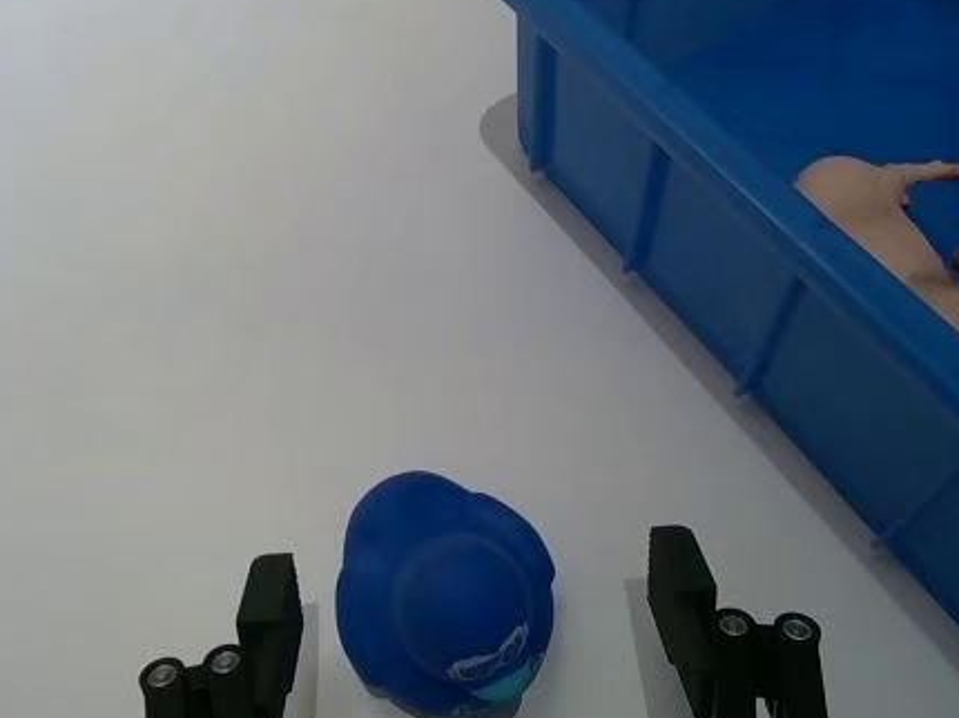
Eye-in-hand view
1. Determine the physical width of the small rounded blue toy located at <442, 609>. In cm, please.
4.4 centimetres
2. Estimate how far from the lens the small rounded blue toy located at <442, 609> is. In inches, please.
6.3 inches
